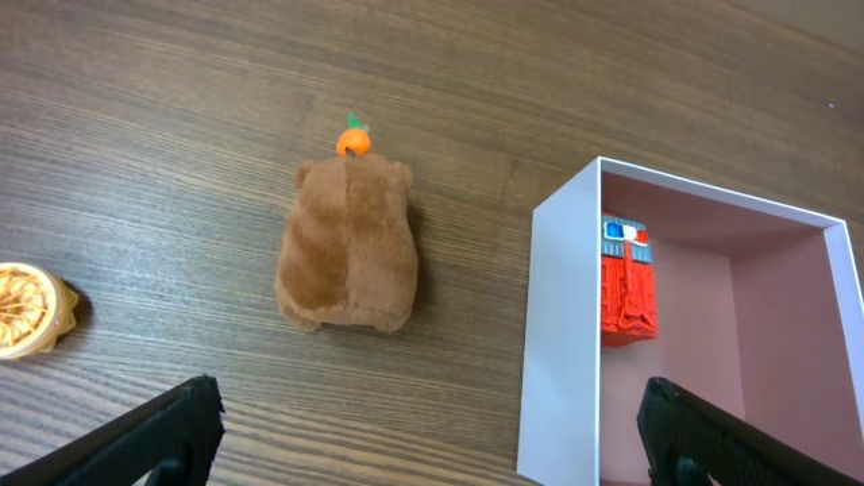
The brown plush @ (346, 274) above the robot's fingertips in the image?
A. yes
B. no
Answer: A
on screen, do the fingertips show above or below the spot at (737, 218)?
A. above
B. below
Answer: B
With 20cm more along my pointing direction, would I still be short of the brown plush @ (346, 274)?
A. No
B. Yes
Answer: A
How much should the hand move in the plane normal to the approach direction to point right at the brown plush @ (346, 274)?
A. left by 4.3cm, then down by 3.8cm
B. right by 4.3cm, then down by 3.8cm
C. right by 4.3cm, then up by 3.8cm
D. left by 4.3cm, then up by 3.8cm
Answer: A
